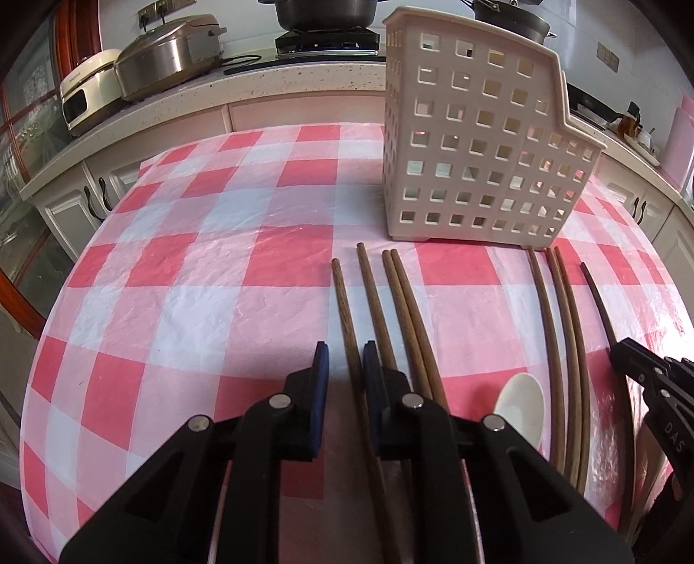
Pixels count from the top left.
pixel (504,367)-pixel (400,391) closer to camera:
pixel (400,391)
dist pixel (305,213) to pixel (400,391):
15.6 cm
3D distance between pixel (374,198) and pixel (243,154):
18.8 cm
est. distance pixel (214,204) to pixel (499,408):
25.8 cm
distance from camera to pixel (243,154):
28.4 cm
